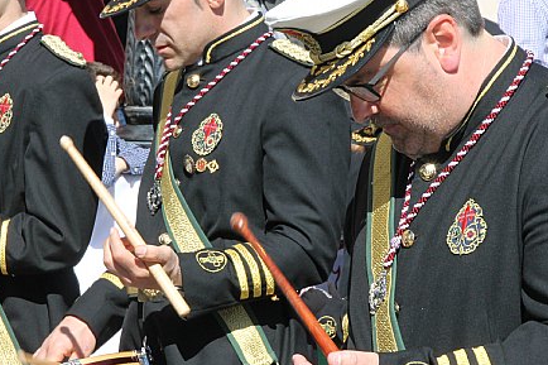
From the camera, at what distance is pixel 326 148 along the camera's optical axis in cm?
813

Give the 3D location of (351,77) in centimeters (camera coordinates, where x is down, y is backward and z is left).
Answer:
(-21, -620, -16)

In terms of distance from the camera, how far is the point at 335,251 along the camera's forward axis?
8198 millimetres

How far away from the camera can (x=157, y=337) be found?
331 inches

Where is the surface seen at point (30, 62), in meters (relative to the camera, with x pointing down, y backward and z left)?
(-0.38, -9.58, 0.77)

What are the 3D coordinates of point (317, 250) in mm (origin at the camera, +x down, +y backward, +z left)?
(180, -8026, -115)

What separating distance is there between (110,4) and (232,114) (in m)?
0.60

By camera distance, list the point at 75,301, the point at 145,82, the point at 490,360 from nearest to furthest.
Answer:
the point at 490,360 → the point at 75,301 → the point at 145,82

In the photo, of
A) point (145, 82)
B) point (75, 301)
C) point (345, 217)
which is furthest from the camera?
point (145, 82)

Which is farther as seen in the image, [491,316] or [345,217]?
[345,217]

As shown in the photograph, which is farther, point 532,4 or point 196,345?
point 532,4

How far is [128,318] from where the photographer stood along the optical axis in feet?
28.9

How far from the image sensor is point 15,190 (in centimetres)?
929

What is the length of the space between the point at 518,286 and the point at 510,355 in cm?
24

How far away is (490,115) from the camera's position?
6.35m

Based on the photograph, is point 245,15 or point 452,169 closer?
point 452,169

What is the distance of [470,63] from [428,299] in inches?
20.0

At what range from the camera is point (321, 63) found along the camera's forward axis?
21.3ft

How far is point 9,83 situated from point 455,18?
3.51 metres

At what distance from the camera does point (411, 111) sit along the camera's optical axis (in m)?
6.19

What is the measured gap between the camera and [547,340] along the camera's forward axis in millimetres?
5895

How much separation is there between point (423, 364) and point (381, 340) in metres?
0.52

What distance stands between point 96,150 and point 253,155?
1.37m
